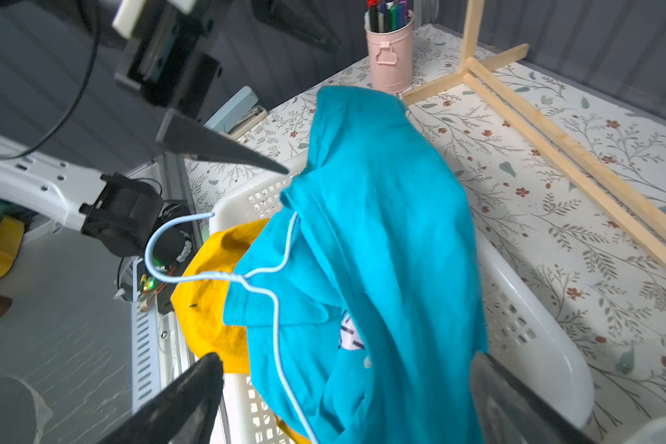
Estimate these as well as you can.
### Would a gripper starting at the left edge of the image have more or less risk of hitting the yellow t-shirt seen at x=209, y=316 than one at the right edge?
More

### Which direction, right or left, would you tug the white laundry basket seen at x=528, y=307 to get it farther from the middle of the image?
Right

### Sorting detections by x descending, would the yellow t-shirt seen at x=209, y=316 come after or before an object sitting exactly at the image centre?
After

